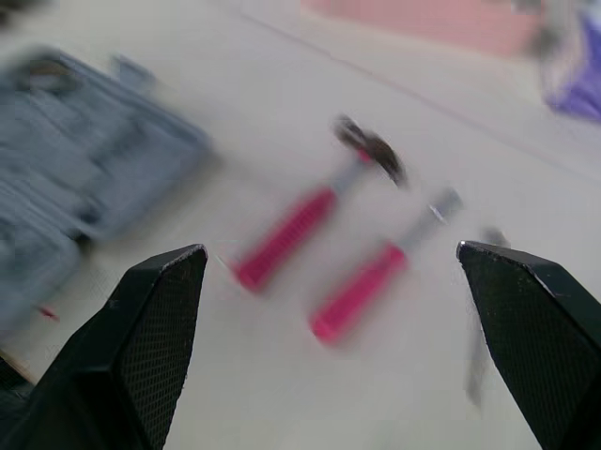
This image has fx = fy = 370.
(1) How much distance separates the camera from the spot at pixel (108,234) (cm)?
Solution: 24.4 centimetres
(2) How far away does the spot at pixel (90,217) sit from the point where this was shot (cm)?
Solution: 25.3 centimetres
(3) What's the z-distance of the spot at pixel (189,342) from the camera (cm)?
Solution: 8.7 centimetres
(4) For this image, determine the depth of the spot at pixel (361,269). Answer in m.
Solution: 0.268 metres
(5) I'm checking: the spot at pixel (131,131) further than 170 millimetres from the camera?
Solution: Yes
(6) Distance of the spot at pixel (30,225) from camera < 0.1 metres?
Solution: No
